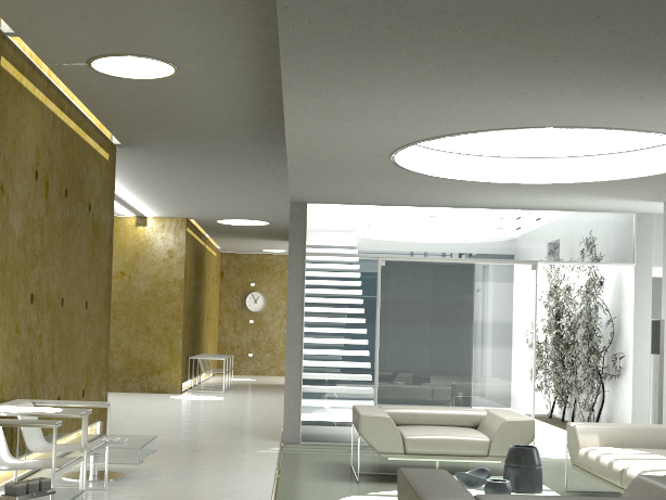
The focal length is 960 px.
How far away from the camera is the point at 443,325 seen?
1079cm

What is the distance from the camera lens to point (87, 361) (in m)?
9.77

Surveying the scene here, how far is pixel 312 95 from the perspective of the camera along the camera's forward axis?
597 cm

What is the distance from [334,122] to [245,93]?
77.4 inches

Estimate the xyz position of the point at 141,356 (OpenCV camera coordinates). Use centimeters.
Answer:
(-357, 198, 1774)

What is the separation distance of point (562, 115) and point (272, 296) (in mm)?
19871

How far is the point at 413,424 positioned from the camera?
344 inches

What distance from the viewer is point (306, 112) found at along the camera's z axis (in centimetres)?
641

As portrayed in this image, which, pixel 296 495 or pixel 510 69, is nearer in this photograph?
pixel 510 69

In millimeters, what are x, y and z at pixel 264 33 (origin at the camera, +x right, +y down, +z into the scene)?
(-477, -1492, 6715)

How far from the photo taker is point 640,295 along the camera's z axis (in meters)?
10.9

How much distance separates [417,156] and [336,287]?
262 cm

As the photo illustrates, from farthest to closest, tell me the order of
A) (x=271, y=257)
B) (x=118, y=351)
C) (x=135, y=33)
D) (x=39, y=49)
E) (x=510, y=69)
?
(x=271, y=257) → (x=118, y=351) → (x=39, y=49) → (x=135, y=33) → (x=510, y=69)

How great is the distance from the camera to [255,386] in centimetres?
2077

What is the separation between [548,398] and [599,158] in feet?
21.7

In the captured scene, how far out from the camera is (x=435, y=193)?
32.6 feet

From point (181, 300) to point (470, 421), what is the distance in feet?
32.8

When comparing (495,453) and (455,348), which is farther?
(455,348)

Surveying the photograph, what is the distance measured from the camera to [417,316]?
1079 centimetres

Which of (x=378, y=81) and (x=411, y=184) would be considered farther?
(x=411, y=184)

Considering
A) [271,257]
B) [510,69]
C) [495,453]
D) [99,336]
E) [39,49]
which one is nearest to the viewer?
[510,69]

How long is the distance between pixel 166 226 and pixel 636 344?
973 centimetres

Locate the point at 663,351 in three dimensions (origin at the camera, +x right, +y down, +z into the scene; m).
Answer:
(3.22, 1.00, 9.47)
